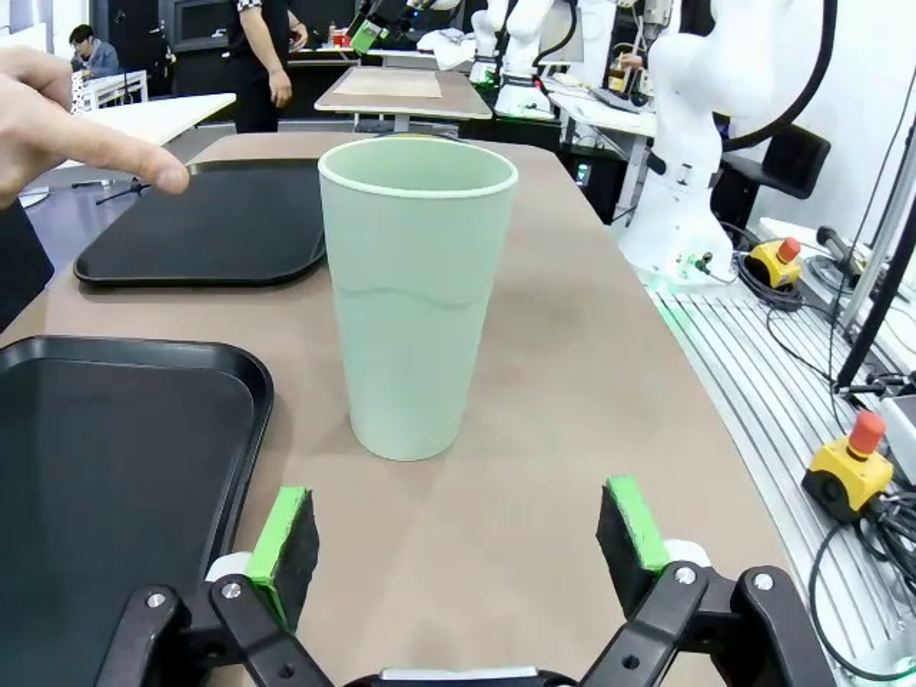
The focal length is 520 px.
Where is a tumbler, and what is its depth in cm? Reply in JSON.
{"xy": [417, 301], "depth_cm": 21.3}
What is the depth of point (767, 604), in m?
0.078
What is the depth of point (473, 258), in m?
0.209
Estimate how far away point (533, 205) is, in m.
0.629
